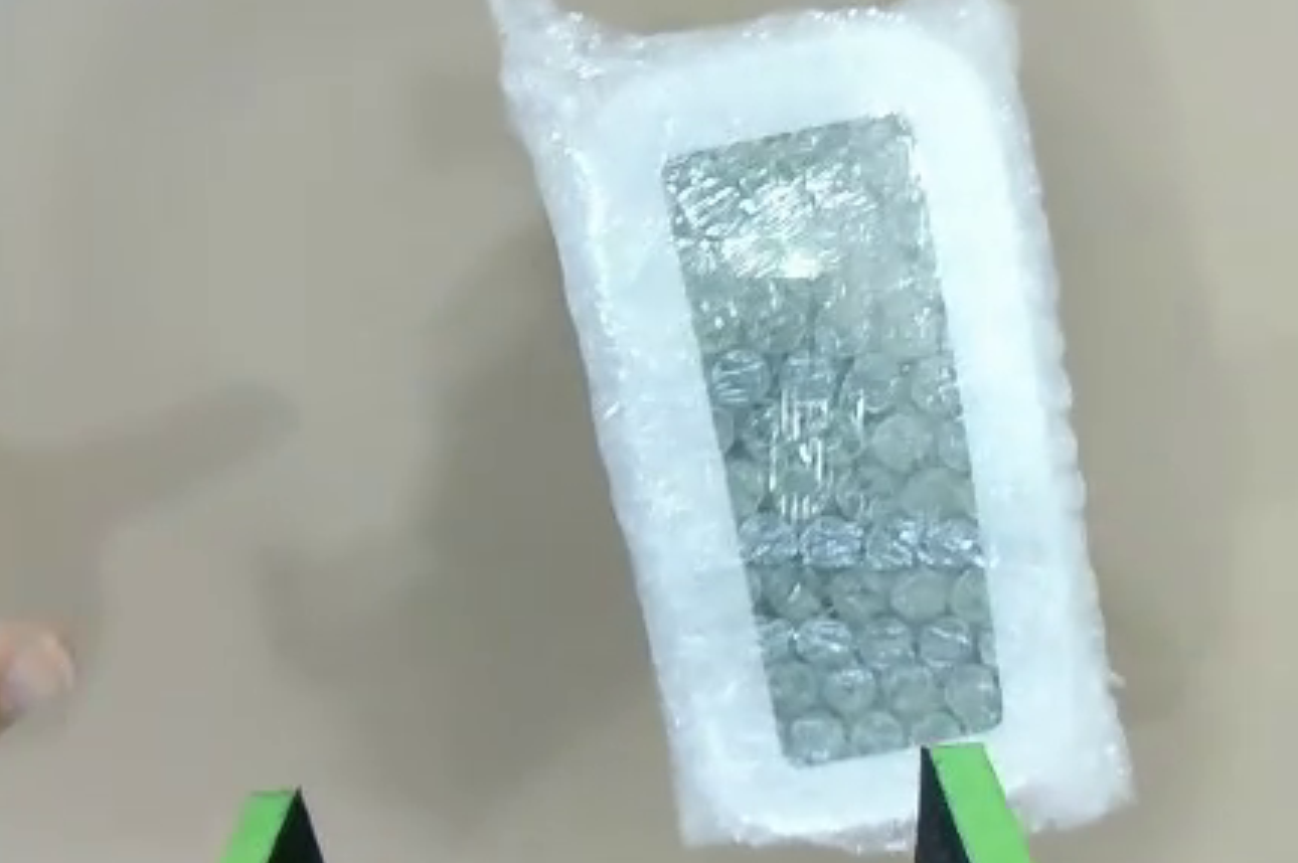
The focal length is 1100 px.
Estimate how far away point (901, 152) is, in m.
0.163
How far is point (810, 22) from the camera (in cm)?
16.5
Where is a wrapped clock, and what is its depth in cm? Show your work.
Location: (822, 396)
Endpoints: (594, 424), (1062, 346)
Size in pixels = √((1062 − 594)² + (424 − 346)²) = 474 px
Physical size ≈ 8.0 cm
Distance = focal length × physical size ÷ size in pixels = 1100 × 8.0 ÷ 474 = 18.6 cm
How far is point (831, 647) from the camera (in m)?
0.185
